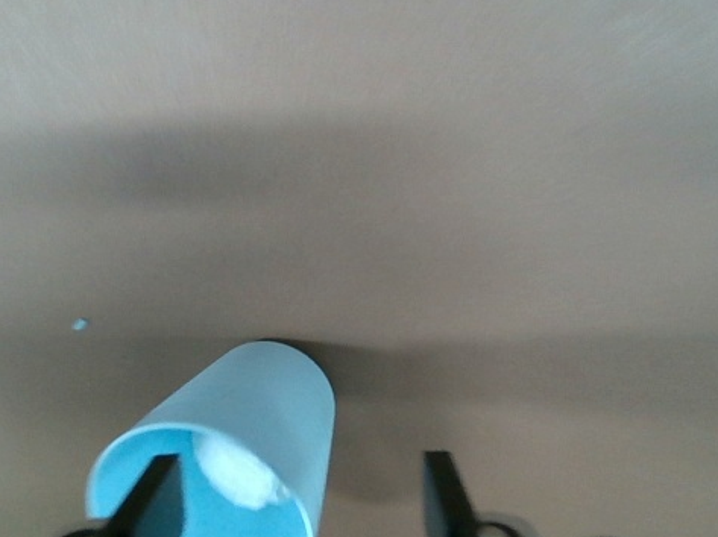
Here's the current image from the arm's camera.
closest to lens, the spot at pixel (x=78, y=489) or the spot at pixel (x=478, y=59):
The spot at pixel (x=478, y=59)
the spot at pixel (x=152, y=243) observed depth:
24.5 cm
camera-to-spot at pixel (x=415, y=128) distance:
21.3 cm
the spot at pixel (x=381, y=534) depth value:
27.5 cm
